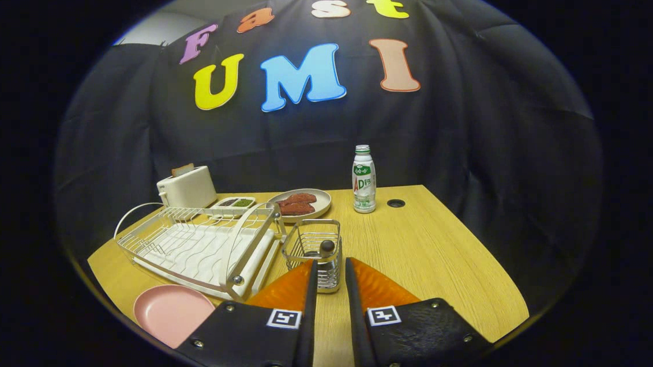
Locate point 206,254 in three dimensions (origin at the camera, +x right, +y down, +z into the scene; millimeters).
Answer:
(-264, 176, 323)

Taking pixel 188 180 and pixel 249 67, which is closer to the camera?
pixel 188 180

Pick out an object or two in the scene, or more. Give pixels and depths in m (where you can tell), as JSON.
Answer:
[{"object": "white dish rack", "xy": [203, 245], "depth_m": 0.359}, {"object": "white toaster", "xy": [186, 187], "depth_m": 0.510}, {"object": "wooden counter", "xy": [429, 249], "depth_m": 0.300}, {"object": "small wire basket", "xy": [312, 248]}, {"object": "small tray", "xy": [234, 202], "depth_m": 0.632}, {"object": "green label", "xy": [366, 182], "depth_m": 0.474}]

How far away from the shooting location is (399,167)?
2.233ft

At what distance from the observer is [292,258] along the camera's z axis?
0.234 m

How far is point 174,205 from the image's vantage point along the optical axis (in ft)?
1.539

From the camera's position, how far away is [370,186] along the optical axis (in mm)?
482

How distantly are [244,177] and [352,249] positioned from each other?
0.610 metres

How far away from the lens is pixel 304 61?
0.584 meters

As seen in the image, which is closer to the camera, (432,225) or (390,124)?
(432,225)

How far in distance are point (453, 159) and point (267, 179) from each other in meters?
0.780

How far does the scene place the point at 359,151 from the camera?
0.464 meters

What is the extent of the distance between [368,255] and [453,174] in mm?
607

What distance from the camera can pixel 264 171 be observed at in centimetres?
75.0

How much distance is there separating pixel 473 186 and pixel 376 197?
1.465ft

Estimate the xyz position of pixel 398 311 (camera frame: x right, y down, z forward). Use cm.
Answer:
(3.2, 6.5, 6.1)

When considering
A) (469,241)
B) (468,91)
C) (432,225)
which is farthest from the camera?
(468,91)

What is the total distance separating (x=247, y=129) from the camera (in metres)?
0.700
